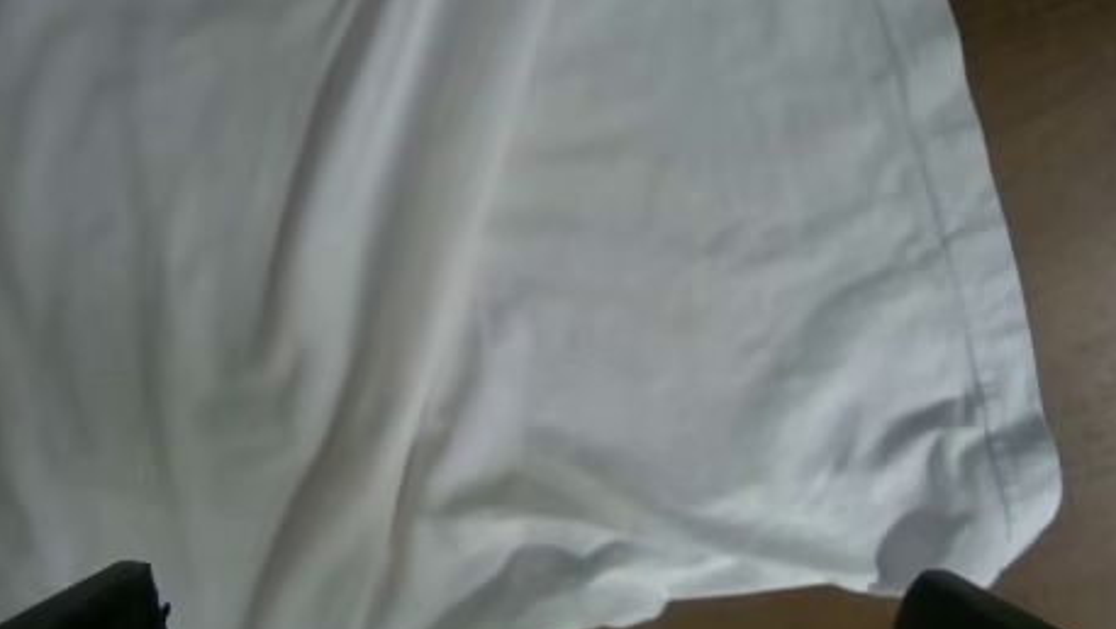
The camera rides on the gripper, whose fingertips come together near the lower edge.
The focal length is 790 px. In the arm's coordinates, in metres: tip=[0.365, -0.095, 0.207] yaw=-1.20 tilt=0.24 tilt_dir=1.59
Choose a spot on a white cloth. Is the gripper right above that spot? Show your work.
White cloth: pixel (386, 257)
Going straight down, the gripper lands at: (666, 217)
Offset right in the picture ≈ -0.113 m
Offset up in the picture ≈ -0.024 m
Picture right, in the arm's axes = (cos(yaw), sin(yaw)) = (cos(-1.20), sin(-1.20)) = (0.362, -0.932)
Picture up, in the arm's axes = (-sin(yaw), cos(yaw)) = (0.932, 0.362)
Move = offset right · picture right + offset up · picture up = -0.113 · (0.362, -0.932) + (-0.024) · (0.932, 0.362) = (-0.063, 0.097) m
Target = tip + move = (0.365, -0.095) + (-0.063, 0.097) = (0.302, 0.002) m
Distance to move = √((-0.063)² + 0.097²) = 0.116 m
Lined up (within 0.02 m)? 0.116 ≥ 0.02, so no
